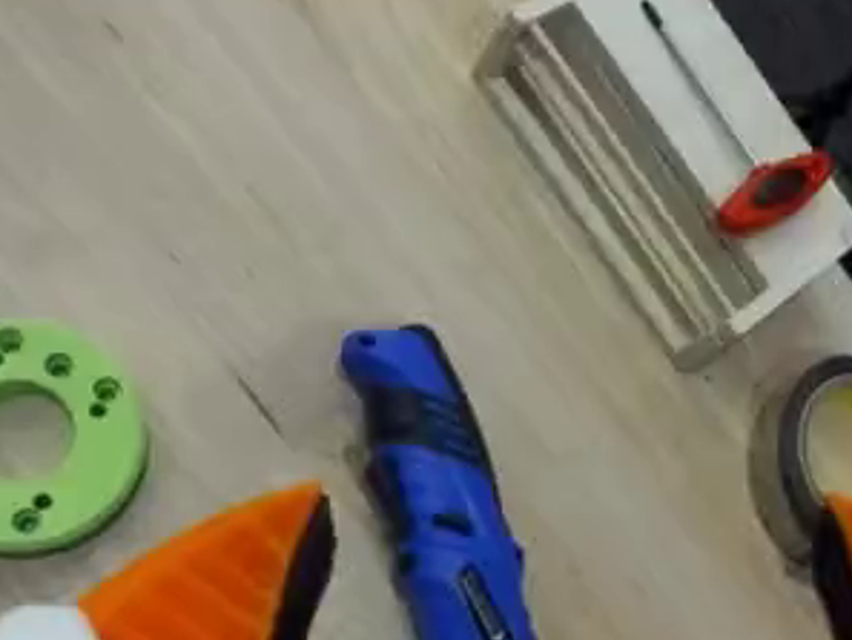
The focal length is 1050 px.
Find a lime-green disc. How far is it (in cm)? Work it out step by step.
Pixel: (4, 360)
Opposite edges: (12, 320), (12, 552)
Size in pixels = 552 - 320 = 232 px
Physical size ~ 8.9 cm
Distance = focal length * physical size / size in pixels = 1050 * 8.9 / 232 = 40.3 cm
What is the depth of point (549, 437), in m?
0.497
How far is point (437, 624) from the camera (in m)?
0.420
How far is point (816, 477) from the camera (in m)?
0.549
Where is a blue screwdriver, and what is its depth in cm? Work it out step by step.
Pixel: (431, 480)
Opposite edges: (406, 600), (519, 566)
Size in pixels = sqrt((519 - 406)**2 + (600 - 566)**2) = 118 px
Physical size ~ 4.8 cm
Distance = focal length * physical size / size in pixels = 1050 * 4.8 / 118 = 42.7 cm
